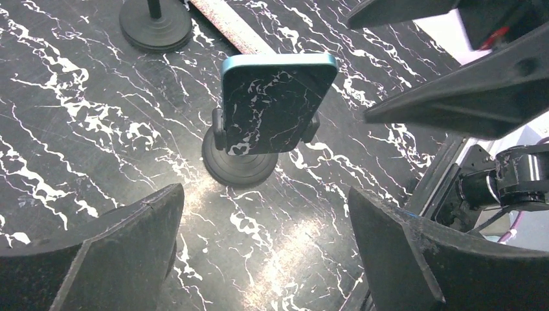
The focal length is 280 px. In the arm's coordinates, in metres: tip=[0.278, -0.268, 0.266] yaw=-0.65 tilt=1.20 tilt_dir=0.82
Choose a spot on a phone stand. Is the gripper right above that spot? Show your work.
Phone stand: pixel (238, 165)
Where the gripper would land: (218, 226)
Gap right in the image ≈ 0.021 m
Gap up in the image ≈ 0.084 m
Image right, in the arm's axes = (cos(yaw), sin(yaw)) = (cos(-0.65), sin(-0.65)) = (0.796, -0.605)
Image up, in the arm's axes = (-sin(yaw), cos(yaw)) = (0.605, 0.796)
Move = gap right · image right + gap up · image up = 0.021 · (0.796, -0.605) + 0.084 · (0.605, 0.796) = (0.068, 0.054) m
Target = tip + move = (0.278, -0.268) + (0.068, 0.054) = (0.346, -0.214) m
Length of the move = √(0.068² + 0.054²) = 0.087 m
Lined up (within 0.02 m)? 0.087 ≥ 0.02, so no
